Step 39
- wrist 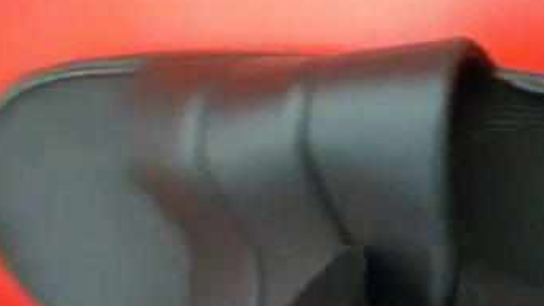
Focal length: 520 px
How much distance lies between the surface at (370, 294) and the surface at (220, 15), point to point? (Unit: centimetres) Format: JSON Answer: {"answer_cm": 9}
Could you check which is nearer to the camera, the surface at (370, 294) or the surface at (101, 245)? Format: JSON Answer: {"answer": "surface at (370, 294)"}
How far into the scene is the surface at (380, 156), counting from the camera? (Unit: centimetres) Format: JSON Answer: {"answer_cm": 9}
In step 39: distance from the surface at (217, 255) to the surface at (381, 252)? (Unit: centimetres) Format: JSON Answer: {"answer_cm": 5}
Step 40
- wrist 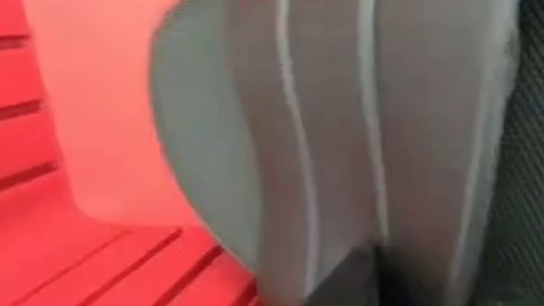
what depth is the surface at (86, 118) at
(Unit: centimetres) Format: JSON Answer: {"answer_cm": 27}
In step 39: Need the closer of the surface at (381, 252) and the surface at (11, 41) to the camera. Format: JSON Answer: {"answer": "surface at (381, 252)"}
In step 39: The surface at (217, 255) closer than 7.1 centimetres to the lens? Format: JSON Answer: {"answer": false}
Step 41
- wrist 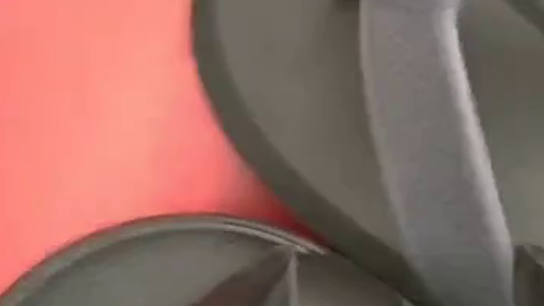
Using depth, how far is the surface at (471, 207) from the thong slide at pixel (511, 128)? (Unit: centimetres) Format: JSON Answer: {"answer_cm": 5}
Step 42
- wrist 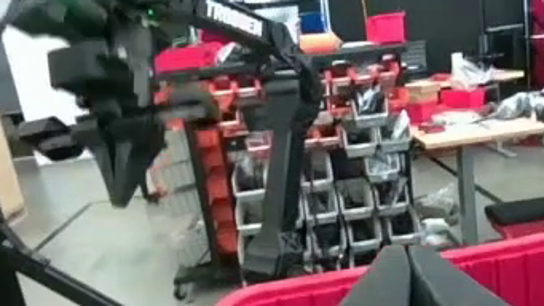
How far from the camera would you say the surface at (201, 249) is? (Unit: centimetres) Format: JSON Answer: {"answer_cm": 305}
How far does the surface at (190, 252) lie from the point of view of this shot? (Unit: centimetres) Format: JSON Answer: {"answer_cm": 309}
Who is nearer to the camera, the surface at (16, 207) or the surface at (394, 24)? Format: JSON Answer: {"answer": "surface at (394, 24)"}
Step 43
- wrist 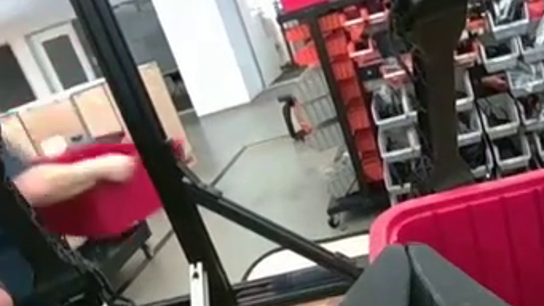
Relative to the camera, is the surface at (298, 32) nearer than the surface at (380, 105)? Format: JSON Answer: {"answer": false}
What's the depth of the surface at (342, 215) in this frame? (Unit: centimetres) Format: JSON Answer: {"answer_cm": 295}
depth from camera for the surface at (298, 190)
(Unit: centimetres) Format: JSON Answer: {"answer_cm": 362}
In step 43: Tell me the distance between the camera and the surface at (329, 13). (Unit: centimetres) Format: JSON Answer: {"answer_cm": 248}
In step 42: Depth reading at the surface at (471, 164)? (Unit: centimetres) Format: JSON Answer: {"answer_cm": 263}
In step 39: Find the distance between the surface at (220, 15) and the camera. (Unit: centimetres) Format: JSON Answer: {"answer_cm": 14}
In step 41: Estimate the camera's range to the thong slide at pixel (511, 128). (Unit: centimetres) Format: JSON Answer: {"answer_cm": 15}
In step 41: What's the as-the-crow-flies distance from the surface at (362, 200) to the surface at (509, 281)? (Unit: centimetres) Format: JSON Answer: {"answer_cm": 5}
